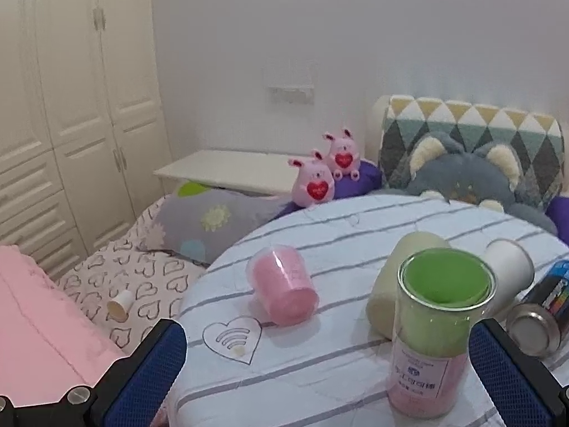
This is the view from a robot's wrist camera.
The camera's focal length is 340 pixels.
Before I do anything, I need to know how wide the pink cup seen at x=278, y=275 is. [cm] Answer: 5.9
I need the length of the pink cup seen at x=278, y=275. [cm] Answer: 8.8
From this vantage point, how far off is the cushion seen at x=535, y=134? [cm] Answer: 99.1
What depth would a depth sensor at the camera report for the pink cup seen at x=278, y=275? [cm] Answer: 35.0
